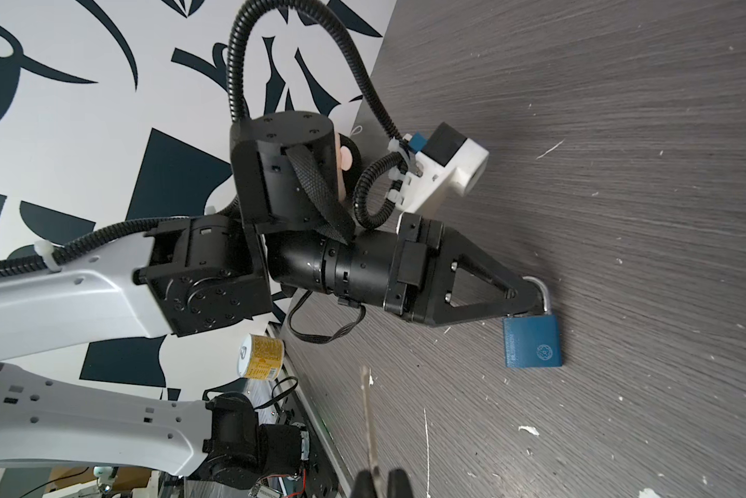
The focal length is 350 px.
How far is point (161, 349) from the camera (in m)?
0.671
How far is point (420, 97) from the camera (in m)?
0.481
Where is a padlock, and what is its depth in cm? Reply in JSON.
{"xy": [532, 345], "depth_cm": 25.2}
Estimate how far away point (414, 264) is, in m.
0.221
